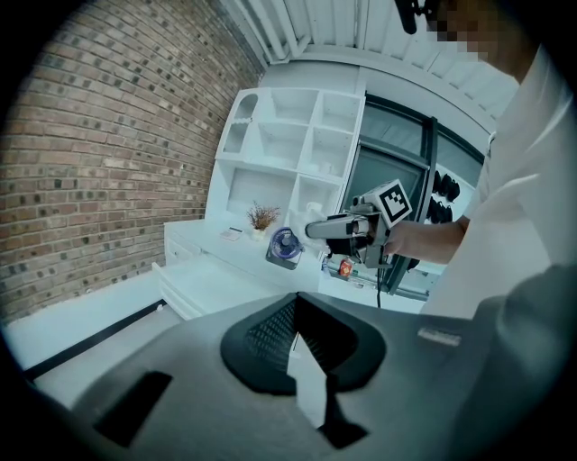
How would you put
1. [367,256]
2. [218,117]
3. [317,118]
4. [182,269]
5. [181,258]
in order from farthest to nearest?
[218,117], [317,118], [181,258], [182,269], [367,256]

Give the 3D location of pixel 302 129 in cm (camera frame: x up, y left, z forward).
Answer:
(68.9, -8.2, 81.3)

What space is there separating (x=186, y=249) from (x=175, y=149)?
710mm

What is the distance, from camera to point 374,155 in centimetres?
125.9

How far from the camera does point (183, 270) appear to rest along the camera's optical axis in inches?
20.36

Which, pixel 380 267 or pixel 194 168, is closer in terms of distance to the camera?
pixel 380 267

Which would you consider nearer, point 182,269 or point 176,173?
point 182,269

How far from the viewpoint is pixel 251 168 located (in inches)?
42.74

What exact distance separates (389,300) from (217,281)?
1.598 meters

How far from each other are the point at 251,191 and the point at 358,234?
1.144 metres

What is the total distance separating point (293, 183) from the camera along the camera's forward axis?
3.584ft

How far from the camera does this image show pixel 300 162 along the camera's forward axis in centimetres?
81.1

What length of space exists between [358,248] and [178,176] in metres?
1.193

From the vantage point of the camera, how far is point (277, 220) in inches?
45.69

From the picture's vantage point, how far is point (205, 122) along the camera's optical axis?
2.675ft

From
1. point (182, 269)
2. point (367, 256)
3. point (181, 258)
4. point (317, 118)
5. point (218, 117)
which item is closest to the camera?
point (367, 256)

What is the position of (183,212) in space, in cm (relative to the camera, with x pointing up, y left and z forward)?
(13.3, 88.8, 95.4)

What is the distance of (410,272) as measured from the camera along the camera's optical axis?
131.0 centimetres

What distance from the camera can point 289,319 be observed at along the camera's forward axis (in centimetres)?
9.4

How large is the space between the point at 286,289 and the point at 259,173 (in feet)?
3.340

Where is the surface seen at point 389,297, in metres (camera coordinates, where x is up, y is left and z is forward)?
(-0.768, -1.105, 1.221)

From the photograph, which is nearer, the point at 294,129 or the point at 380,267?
the point at 380,267

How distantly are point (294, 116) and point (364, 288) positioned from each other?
1.836 m
